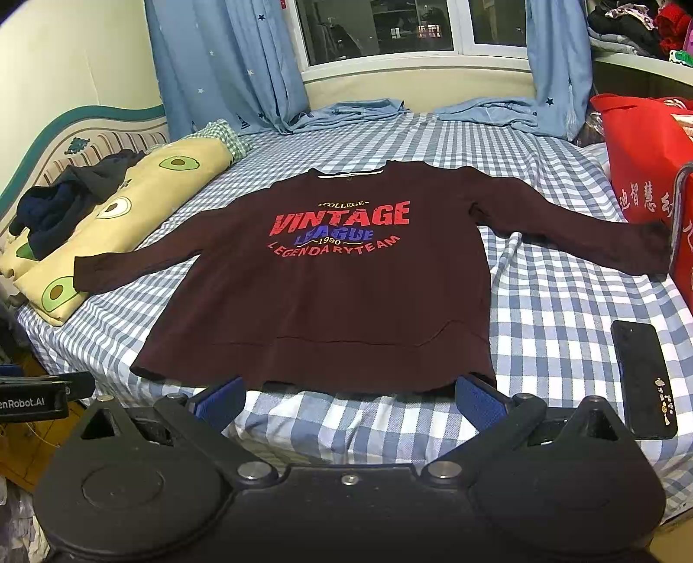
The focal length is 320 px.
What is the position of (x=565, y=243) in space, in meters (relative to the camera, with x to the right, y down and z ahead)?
(0.355, -0.093, 0.453)

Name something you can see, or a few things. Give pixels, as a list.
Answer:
- red bag [645,164]
- black phone [643,376]

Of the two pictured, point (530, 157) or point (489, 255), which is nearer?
point (489, 255)

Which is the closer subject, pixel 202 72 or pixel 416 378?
pixel 416 378

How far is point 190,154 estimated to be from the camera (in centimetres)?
96.5

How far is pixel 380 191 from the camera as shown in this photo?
69.0 cm

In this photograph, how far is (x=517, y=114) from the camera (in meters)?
1.001

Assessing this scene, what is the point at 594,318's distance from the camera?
34.7cm

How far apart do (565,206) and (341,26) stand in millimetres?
1476

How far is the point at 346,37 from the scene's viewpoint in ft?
4.144

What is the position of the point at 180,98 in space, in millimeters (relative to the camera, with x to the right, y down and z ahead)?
(-1026, -1206, 1472)

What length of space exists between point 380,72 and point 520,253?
1.262 m

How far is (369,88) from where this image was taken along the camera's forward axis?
4.317 feet

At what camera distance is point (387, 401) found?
0.326 m

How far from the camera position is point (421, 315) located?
0.391 m

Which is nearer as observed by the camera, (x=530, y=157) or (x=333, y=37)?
(x=530, y=157)

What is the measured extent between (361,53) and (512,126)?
2.891 feet

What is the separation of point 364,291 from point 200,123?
1.809 metres
